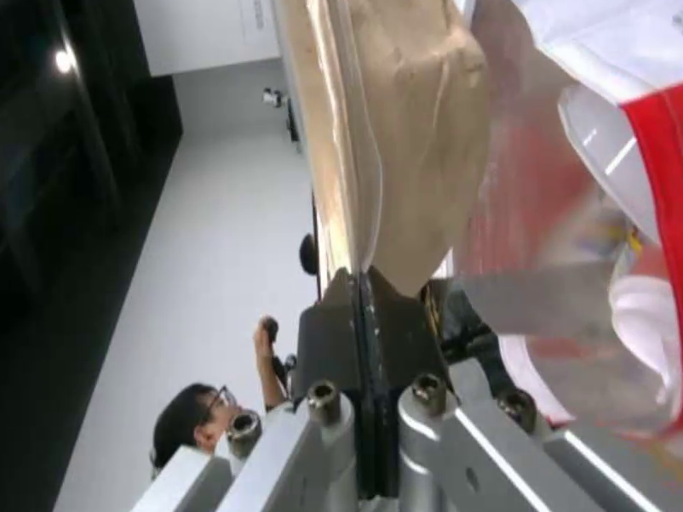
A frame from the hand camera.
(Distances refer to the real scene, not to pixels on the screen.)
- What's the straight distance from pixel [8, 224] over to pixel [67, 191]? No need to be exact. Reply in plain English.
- 0.8 metres
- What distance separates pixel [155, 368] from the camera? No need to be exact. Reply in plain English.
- Pixel [155, 368] sits about 3.1 metres away.
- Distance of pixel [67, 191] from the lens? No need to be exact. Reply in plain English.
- The camera is 3.8 metres from pixel [67, 191].
